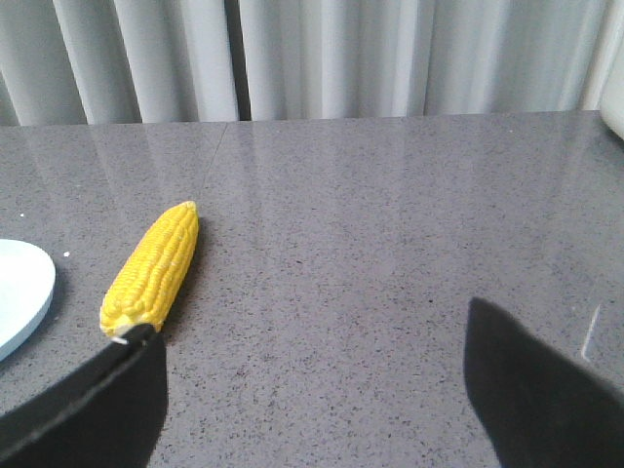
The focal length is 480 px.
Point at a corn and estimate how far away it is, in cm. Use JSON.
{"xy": [141, 292], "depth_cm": 36.0}
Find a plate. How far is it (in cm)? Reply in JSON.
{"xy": [26, 268], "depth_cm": 44.7}
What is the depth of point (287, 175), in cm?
60.1
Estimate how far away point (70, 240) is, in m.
0.500
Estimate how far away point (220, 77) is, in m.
0.728
